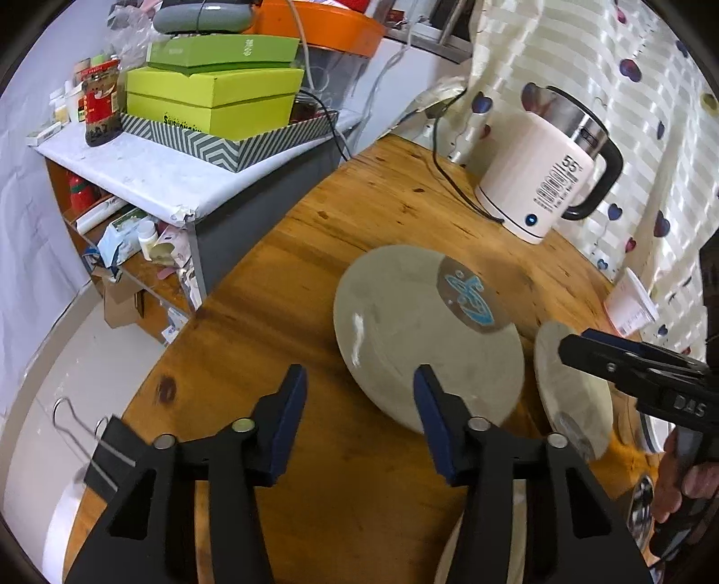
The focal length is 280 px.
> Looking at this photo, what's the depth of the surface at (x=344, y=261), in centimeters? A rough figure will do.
About 21 centimeters
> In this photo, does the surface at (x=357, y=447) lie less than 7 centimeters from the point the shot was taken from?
No
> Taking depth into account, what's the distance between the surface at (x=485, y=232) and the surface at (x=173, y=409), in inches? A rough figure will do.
About 14 inches
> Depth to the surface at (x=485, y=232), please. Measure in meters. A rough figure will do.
About 0.32 meters
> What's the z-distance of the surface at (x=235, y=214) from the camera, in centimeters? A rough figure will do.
About 30 centimeters
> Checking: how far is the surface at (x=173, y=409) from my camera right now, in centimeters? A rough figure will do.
About 11 centimeters
